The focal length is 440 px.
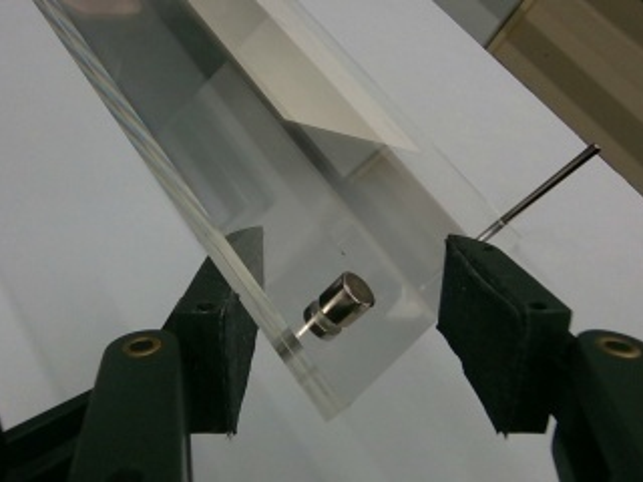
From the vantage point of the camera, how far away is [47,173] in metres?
0.164

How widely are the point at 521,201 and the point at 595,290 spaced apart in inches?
2.90

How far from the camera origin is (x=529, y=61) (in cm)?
134.9

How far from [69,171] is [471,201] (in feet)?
0.724

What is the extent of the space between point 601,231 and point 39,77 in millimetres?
374

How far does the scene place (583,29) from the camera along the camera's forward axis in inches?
48.42

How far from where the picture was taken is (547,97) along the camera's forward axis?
1.345m

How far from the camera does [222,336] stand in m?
0.071

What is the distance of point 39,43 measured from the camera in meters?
0.201

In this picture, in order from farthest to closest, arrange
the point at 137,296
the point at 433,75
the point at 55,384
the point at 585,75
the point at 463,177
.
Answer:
the point at 585,75
the point at 433,75
the point at 463,177
the point at 137,296
the point at 55,384

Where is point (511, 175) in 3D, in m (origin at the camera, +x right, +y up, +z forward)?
(0.140, 0.048, 0.325)

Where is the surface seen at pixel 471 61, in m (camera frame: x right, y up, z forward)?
(0.147, 0.177, 0.431)

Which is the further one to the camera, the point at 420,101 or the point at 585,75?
the point at 585,75

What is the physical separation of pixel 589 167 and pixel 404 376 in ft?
1.080

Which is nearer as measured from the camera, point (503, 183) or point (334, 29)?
point (503, 183)

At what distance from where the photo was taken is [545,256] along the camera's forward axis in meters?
0.279

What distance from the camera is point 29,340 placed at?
0.435ft
